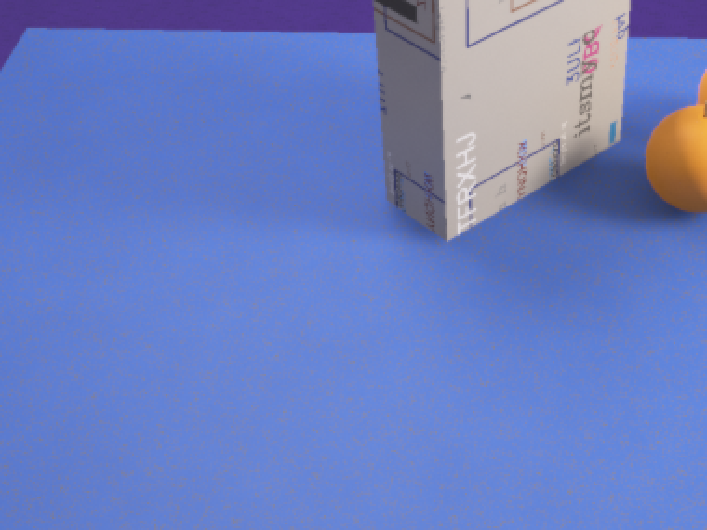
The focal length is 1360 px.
Q: Which sits in front relative to the camera, the point at [546, 41] or the point at [646, 66]?
A. the point at [546, 41]
B. the point at [646, 66]
A: A. the point at [546, 41]
Q: How much is the distance from the box located at [501, 12] to the point at [462, 244]?
A. 3.1 cm
B. 14.4 cm
C. 1.4 cm
D. 6.6 cm
A: B. 14.4 cm
Q: Does the point at [352, 400] or the point at [639, 93] sit farther from the camera?
A. the point at [639, 93]
B. the point at [352, 400]
A: A. the point at [639, 93]
Q: Not the pixel distance, the real one: how far is the point at [557, 36] from the point at [639, 93]?
A. 8.4 cm
B. 15.7 cm
A: B. 15.7 cm
Q: How far is the box located at [501, 12] from me, looking through this camera?
A. 36.4 cm
B. 151.1 cm
C. 17.8 cm
D. 74.1 cm
A: D. 74.1 cm
Q: How far is the point at [557, 36] from me, looking through this camera?
A. 78.3 cm
B. 36.3 cm
C. 16.9 cm
A: A. 78.3 cm
